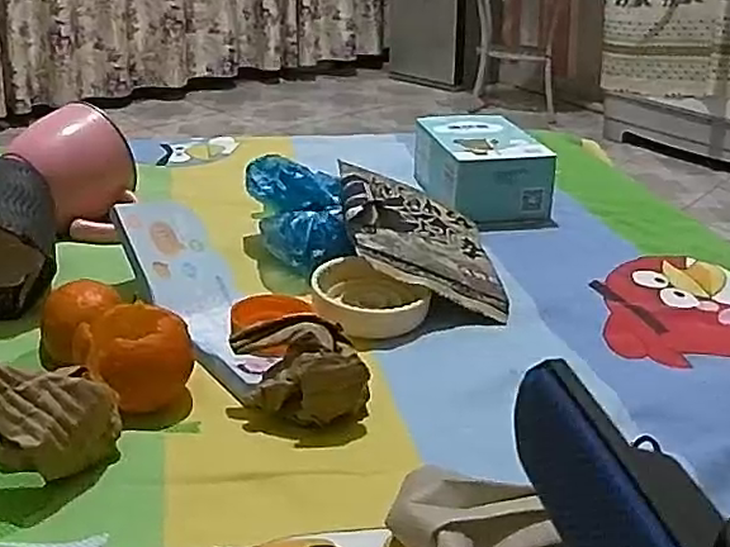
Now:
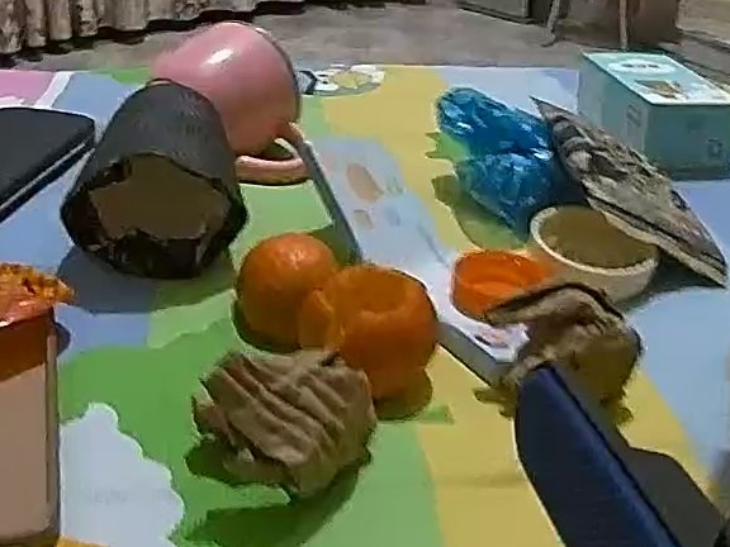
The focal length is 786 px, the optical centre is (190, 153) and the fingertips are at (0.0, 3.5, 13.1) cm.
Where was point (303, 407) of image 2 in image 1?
[40, 405]
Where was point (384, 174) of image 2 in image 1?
[188, 232]
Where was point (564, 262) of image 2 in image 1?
[335, 304]
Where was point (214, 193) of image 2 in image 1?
[27, 248]
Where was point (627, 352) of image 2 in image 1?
[351, 376]
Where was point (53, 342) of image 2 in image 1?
out of view
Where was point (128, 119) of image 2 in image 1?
out of view
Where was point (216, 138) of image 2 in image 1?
[41, 203]
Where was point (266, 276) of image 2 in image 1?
[57, 313]
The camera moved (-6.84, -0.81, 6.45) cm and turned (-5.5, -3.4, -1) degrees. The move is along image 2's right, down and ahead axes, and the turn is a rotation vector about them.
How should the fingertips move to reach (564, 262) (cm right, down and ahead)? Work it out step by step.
In image 1: (335, 304)
Lens distortion: too large to triangulate
Depth: about 30.1 cm
Right of the camera: about 15.7 cm
Down from the camera: about 4.6 cm
From the fingertips = (right, down, depth) - fingertips = (15.7, 4.6, 30.1) - (0.0, 3.5, 13.1) = (15.7, 1.1, 17.0) cm
Is that point where the fingertips would close? no
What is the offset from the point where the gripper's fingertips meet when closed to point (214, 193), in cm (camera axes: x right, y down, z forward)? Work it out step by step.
In image 1: (27, 248)
Lens distortion: small
Without the rotation = (27, 248) rotated by (5.5, 3.4, 1) degrees = (75, 169)
Parallax in x = 75 - 214 = -139 px
Pixels from centre = 75 - 190 = -115 px
Depth = (focal length * move right - pixels from centre * move ahead) / parallax = (786 * (-6.84) - (-115) * 6.45) / (-139) = (-5376.24 - (-741.75)) / (-139) = -4634.49 / (-139) = 33.3 cm
Right of the camera = (x - centre x) * depth / focal length = (214 - 190) * 33.3 / 786 = 1.0 cm
Down from the camera = (y - centre y) * depth / focal length = (193 - 153) * 33.3 / 786 = 1.7 cm
From the fingertips = (right, down, depth) - fingertips = (1.0, 1.7, 33.3) - (0.0, 3.5, 13.1) = (1.0, -1.8, 20.2) cm
Is that point where the fingertips would close? no
